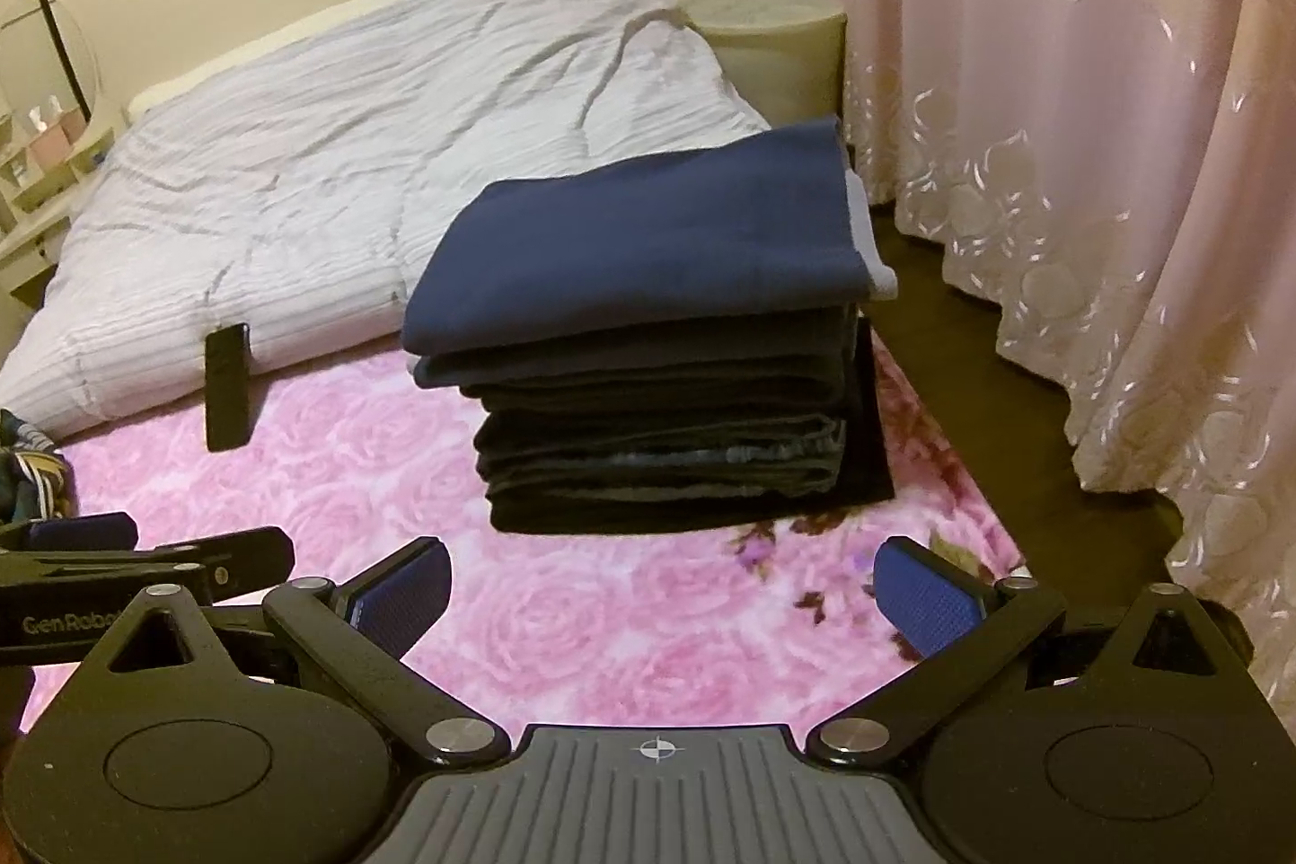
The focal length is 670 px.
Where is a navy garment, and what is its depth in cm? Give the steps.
Location: (745, 227)
Edge pixels: (414, 290), (849, 209)
Span in the image = sqrt((849 - 414)^2 + (290 - 209)^2) = 442 px
Real span ≈ 35.1 cm
Distance from the camera = focal length * real span / span in the image = 670 * 35.1 / 442 = 53.2 cm
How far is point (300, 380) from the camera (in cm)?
82.7
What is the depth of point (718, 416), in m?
0.537
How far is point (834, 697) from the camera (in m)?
0.446
